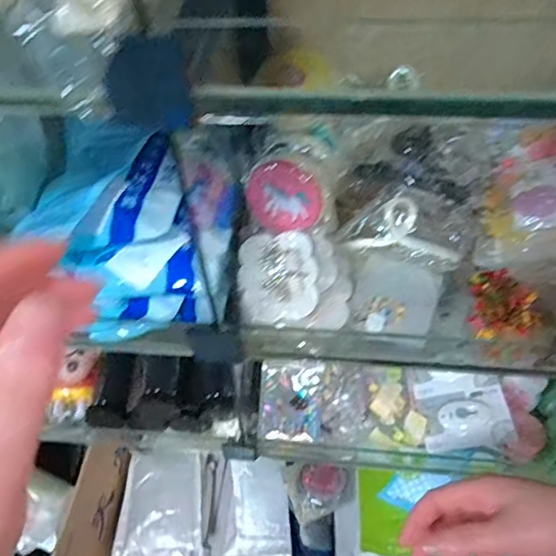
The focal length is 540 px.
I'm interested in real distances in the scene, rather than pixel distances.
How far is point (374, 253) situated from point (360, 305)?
5.5 centimetres

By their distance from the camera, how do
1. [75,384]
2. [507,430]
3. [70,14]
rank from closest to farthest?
[70,14] < [507,430] < [75,384]

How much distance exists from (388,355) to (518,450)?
288 millimetres

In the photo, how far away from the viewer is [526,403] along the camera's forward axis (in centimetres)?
64.8

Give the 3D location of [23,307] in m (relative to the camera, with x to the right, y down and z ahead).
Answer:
(-0.073, 0.008, 0.154)

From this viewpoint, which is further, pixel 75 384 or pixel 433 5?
pixel 75 384

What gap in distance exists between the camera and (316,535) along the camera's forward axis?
0.876m

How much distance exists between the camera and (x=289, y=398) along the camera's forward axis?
63.0 centimetres

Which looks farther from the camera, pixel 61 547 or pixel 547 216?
pixel 61 547

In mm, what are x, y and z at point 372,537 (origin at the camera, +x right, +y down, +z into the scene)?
(132, 363, 751)

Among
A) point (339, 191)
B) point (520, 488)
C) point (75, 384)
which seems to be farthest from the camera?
point (75, 384)

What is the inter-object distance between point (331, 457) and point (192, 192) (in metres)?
0.371

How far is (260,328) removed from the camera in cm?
43.8

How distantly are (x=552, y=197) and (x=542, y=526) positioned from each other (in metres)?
0.249

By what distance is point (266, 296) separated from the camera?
0.447 meters

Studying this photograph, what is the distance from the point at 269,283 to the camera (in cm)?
45.4

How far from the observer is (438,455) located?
2.038 feet

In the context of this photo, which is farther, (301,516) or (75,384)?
(301,516)

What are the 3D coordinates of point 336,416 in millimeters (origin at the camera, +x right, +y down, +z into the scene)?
(70, 166, 644)

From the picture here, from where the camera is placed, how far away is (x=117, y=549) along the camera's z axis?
2.738ft

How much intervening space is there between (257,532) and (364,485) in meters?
0.193

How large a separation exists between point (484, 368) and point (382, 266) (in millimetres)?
122

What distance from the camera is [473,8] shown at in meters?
0.445
